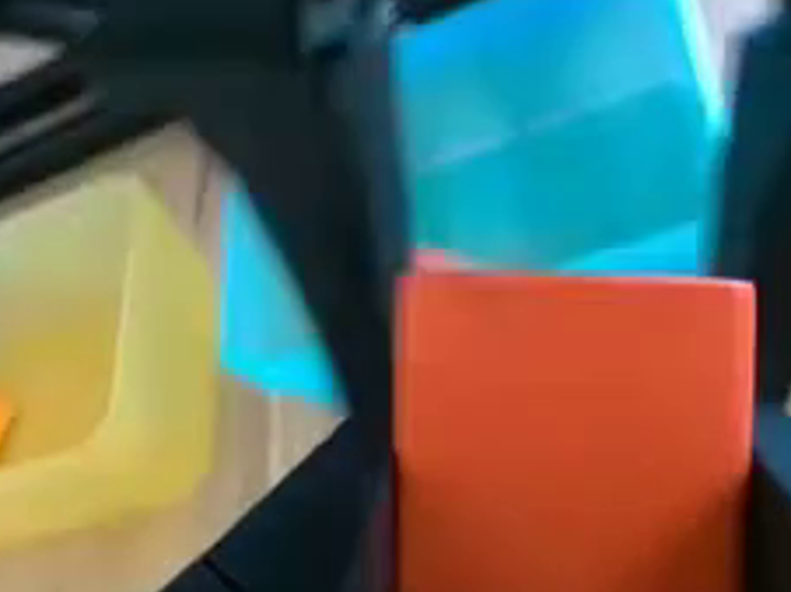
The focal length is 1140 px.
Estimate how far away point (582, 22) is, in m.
0.43
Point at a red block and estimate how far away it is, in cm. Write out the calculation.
Location: (575, 457)
Edge pixels: (396, 445), (749, 465)
Size in the image = sqrt((749 - 396)^2 + (465 - 445)^2) = 354 px
True size: about 2.9 cm
Distance = focal length * true size / size in the image = 1140 * 2.9 / 354 = 9.3 cm
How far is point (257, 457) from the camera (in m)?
0.46
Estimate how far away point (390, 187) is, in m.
0.16
